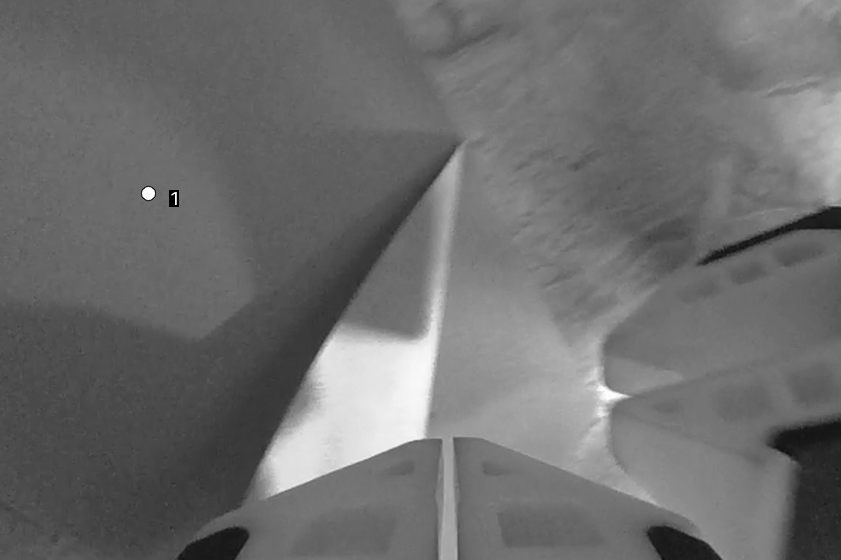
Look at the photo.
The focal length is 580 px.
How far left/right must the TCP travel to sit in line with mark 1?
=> Left 1.8 inches.
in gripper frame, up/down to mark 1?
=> Up 1.7 inches.
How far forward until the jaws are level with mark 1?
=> 0.5 inches.
